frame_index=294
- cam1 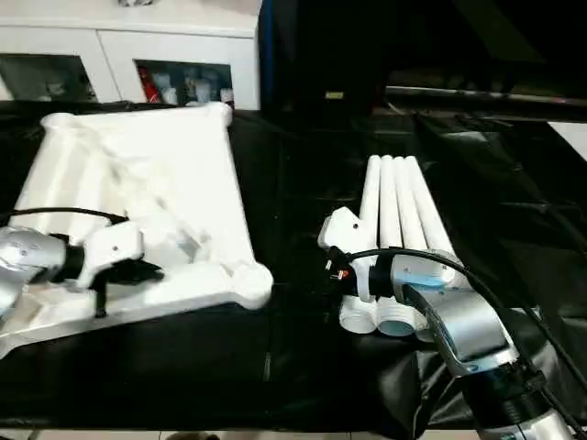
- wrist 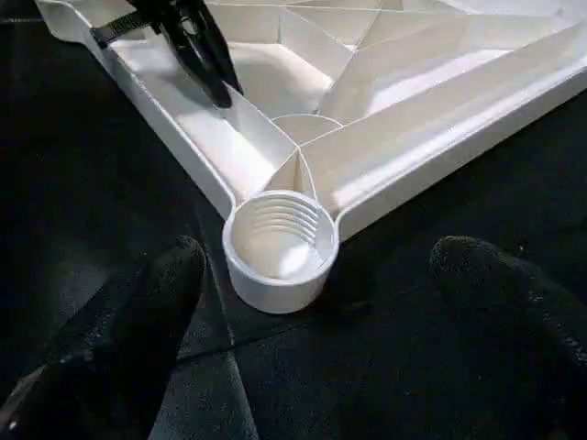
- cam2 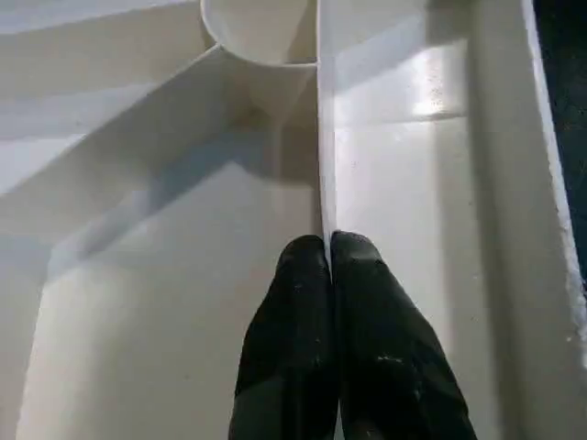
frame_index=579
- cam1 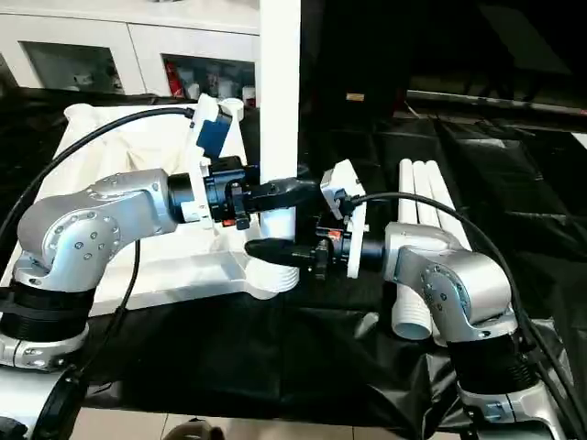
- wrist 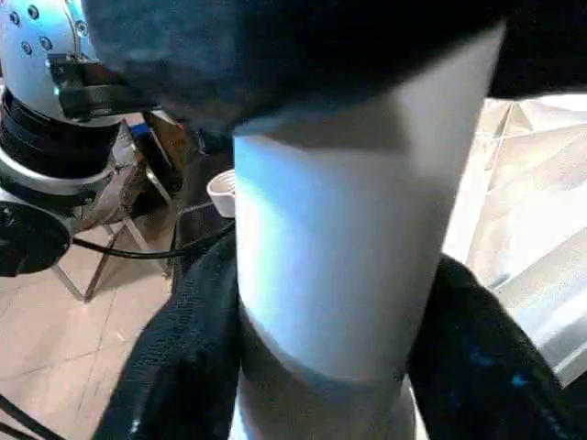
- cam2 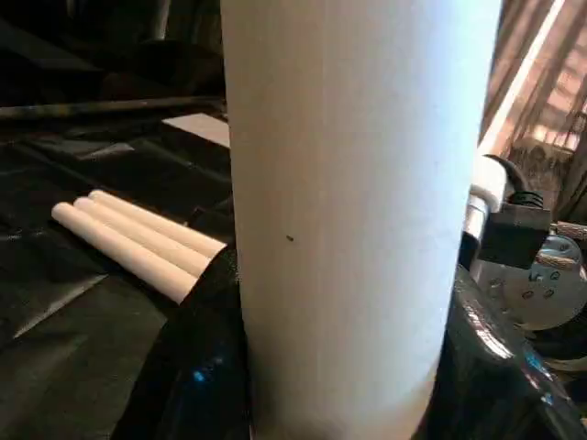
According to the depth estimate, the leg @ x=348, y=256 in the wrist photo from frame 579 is 60 millimetres from the camera.
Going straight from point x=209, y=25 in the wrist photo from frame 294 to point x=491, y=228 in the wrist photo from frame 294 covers 275 millimetres.
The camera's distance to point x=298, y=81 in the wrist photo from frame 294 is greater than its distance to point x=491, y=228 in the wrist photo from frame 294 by 89 millimetres.
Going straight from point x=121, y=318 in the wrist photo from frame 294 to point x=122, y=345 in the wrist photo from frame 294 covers 5 millimetres.
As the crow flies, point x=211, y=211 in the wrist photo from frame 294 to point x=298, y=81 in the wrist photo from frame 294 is 193 millimetres.
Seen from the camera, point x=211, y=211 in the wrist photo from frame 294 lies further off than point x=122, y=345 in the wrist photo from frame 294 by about 211 millimetres.
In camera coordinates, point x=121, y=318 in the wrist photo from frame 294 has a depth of 65 millimetres.
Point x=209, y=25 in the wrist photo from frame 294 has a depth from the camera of 276 millimetres.
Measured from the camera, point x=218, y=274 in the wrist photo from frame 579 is 81 millimetres away.
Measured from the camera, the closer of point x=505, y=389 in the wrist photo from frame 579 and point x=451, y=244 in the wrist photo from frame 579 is point x=505, y=389 in the wrist photo from frame 579.
